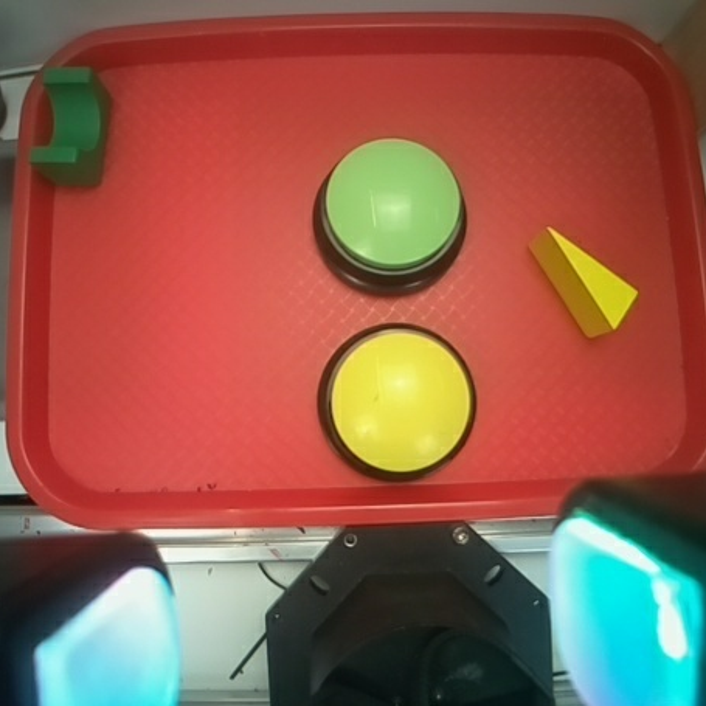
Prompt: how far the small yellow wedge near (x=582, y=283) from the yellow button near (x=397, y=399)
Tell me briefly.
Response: Just about 12.5 cm.

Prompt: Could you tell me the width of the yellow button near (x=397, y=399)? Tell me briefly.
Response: Best guess: 7.5 cm.

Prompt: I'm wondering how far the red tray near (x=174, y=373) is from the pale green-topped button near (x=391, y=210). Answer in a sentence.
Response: I get 16.1 cm.

